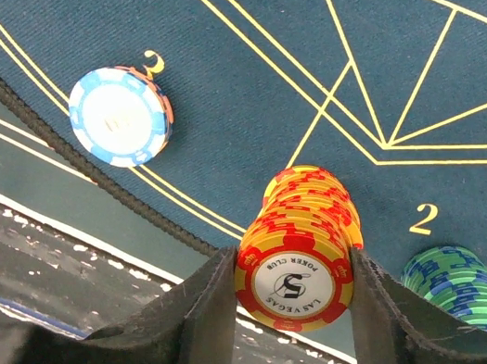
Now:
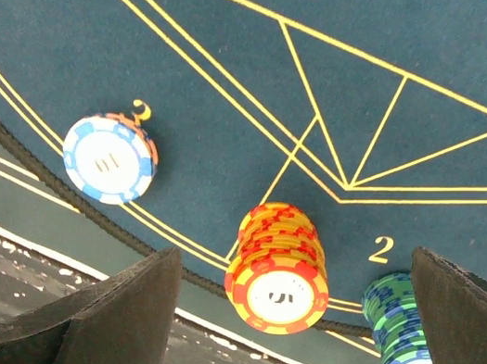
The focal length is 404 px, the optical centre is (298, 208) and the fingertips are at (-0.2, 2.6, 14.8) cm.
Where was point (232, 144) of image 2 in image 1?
[255, 98]
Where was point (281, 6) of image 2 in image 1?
out of view
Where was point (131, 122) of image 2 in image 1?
[142, 76]
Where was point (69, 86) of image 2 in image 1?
[74, 36]
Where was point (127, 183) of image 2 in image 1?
[139, 143]
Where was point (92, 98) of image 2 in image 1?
[99, 49]
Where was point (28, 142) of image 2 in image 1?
[34, 102]
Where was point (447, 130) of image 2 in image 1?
out of view
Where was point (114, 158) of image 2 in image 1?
[124, 115]
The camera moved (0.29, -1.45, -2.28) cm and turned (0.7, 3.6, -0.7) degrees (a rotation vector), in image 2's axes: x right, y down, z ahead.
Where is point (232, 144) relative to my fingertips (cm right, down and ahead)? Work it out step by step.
In image 1: (255, 98)
Lens distortion: small
With the camera's turn undone = (255, 98) rotated by (-0.7, -3.6, 0.7) degrees = (231, 102)
Disparity in y = 102 - 144 = -42 px
Pixels from centre = 102 - 208 = -106 px
Depth = (focal length * move down - pixels from centre * move ahead) / disparity = (404 * (-1.45) - (-106) * (-2.28)) / (-42) = (-585.8 - 241.68) / (-42) = -827.48 / (-42) = 19.7 cm
Right of the camera = (x - centre x) * depth / focal length = (232 - 298) * 19.7 / 404 = -3.2 cm
Down from the camera = (y - centre y) * depth / focal length = (144 - 208) * 19.7 / 404 = -3.1 cm
Offset = (right, down, depth) - fingertips = (-3.2, -3.1, 19.7) - (-0.2, 2.6, 14.8) = (-3.0, -5.7, 4.9) cm
Between the fingers? no
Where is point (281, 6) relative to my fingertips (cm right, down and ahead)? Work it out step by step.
In image 1: out of view, so can't triangulate
Estimated depth ~ 16.8 cm
Right of the camera = (x - centre x) * depth / focal length = (281 - 298) * 16.8 / 404 = -0.7 cm
Down from the camera = (y - centre y) * depth / focal length = (6 - 208) * 16.8 / 404 = -8.4 cm
Offset = (right, down, depth) - fingertips = (-0.7, -8.4, 16.8) - (-0.2, 2.6, 14.8) = (-0.5, -11.0, 2.0) cm
Between the fingers? no
